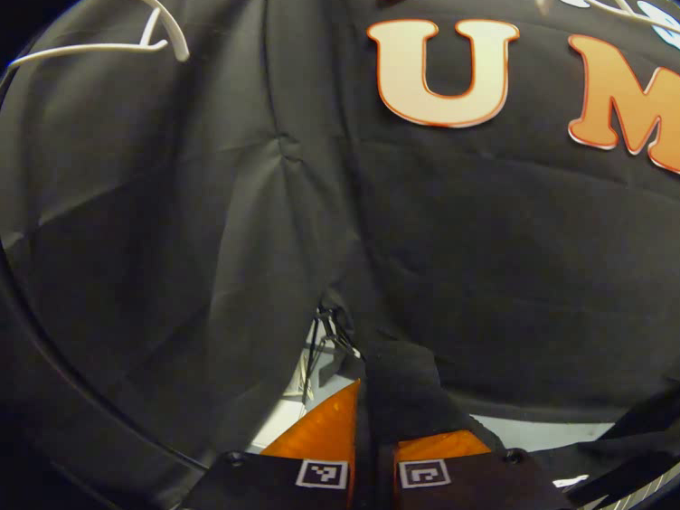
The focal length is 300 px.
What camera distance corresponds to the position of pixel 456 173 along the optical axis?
0.623 meters

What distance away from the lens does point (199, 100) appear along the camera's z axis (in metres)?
0.540

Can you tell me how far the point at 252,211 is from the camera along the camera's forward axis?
2.380 ft

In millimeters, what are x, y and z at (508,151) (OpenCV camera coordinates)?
(365, -261, 519)

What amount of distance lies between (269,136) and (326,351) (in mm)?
885

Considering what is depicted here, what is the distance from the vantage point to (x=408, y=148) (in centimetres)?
66.2

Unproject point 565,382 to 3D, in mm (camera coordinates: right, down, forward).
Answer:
(819, 555, 734)

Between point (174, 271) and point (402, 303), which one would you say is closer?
point (174, 271)

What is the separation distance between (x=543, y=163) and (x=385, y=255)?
0.528m

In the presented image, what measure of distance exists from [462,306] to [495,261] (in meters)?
0.199

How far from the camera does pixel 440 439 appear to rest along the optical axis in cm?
8.0

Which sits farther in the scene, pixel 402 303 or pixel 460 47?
pixel 402 303

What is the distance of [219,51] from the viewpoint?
525 mm

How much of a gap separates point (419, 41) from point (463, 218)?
524 millimetres

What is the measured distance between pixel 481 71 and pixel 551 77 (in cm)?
15.9

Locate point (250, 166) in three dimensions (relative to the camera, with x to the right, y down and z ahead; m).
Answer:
(-0.237, -0.257, 0.699)

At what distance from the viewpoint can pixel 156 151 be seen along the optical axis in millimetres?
496

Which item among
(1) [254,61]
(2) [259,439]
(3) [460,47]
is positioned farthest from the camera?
(2) [259,439]

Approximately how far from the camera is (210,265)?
659mm

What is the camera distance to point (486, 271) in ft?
2.289

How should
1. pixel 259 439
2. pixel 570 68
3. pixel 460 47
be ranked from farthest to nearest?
1. pixel 259 439
2. pixel 460 47
3. pixel 570 68

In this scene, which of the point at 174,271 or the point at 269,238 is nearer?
the point at 174,271

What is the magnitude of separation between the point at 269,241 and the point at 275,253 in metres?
0.045
